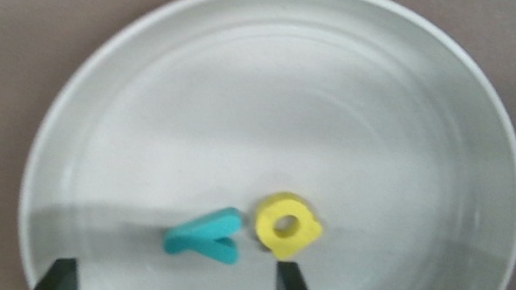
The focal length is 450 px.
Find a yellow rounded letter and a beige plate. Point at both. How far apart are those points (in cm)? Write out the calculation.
Yellow rounded letter: at (286, 226), depth ~ 19.8 cm
Beige plate: at (394, 103), depth ~ 18.4 cm
Difference across the image ~ 6.8 cm
Depth difference = 19.8 - 18.4 = 1.4 cm
Distance = sqrt(difference across the image**2 + depth difference**2) = sqrt(6.8**2 + 1.4**2) = 6.9 cm
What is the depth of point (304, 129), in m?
0.189
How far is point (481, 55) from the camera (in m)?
0.189
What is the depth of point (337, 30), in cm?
17.3
